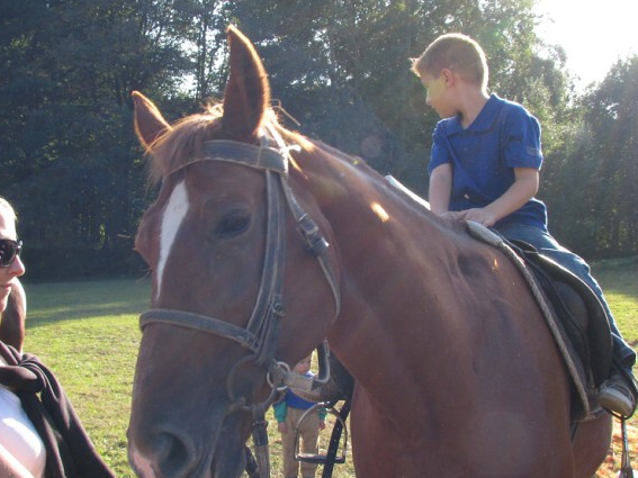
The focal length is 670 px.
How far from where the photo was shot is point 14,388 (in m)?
2.02

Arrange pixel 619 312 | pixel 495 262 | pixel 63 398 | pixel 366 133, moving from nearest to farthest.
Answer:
pixel 63 398 → pixel 495 262 → pixel 619 312 → pixel 366 133

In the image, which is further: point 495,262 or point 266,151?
point 495,262

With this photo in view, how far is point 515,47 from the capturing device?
101ft

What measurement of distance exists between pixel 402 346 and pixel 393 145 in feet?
83.4

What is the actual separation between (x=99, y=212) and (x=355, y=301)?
1194 inches

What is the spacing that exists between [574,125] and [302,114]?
11.2m

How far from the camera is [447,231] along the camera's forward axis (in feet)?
8.65

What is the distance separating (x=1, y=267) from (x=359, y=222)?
1.13 metres

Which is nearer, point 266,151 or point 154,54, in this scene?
point 266,151

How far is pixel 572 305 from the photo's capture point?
2941mm

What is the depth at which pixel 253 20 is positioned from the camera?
1098 inches

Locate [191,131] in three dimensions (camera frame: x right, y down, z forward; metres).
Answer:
(-0.37, -0.32, 1.95)

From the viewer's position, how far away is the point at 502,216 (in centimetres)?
310

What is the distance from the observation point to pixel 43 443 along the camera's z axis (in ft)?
6.63

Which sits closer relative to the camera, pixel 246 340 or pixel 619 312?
pixel 246 340

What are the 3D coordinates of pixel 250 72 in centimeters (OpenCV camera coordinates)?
(-20, -48, 191)

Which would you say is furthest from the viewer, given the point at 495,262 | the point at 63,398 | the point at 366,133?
the point at 366,133

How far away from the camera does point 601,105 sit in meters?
30.5

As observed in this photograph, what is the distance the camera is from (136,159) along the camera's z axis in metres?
29.5

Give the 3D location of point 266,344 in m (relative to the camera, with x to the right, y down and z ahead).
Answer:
(-0.14, 0.28, 1.78)

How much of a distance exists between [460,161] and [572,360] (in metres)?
1.17

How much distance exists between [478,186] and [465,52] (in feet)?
2.16
